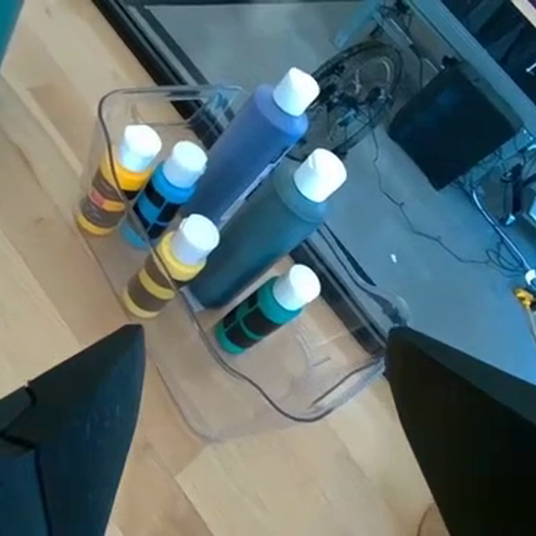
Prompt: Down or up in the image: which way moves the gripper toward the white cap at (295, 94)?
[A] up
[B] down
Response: A

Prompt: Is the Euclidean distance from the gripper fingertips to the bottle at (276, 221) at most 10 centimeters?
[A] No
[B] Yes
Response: A

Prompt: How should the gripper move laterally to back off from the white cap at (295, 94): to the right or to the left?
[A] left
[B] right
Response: A

